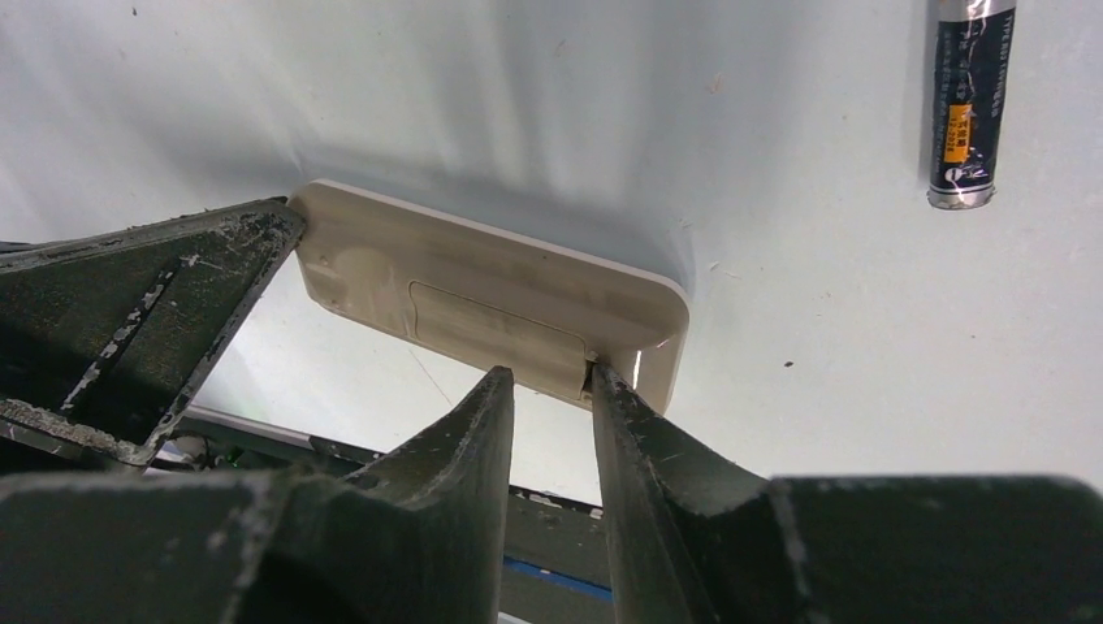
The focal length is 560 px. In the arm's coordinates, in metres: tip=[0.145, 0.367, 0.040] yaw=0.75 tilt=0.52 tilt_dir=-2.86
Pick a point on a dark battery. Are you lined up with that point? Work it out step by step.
Dark battery: pixel (982, 78)
Spot straight below the gripper: (561, 368)
Error right in the image ≈ 0.069 m
Error up in the image ≈ 0.080 m
Image right, in the arm's axes = (cos(yaw), sin(yaw)) = (cos(0.75), sin(0.75)) = (0.732, 0.682)
Image up, in the arm's axes = (-sin(yaw), cos(yaw)) = (-0.682, 0.732)
Move = error right × image right + error up × image up = 0.069 × (0.732, 0.682) + 0.080 × (-0.682, 0.732) = (-0.004, 0.106) m
Goal = tip + move = (0.145, 0.367) + (-0.004, 0.106) = (0.141, 0.473) m
Distance to move = √((-0.004)² + 0.106²) = 0.106 m
Lined up (within 0.02 m)? 0.106 ≥ 0.02, so no
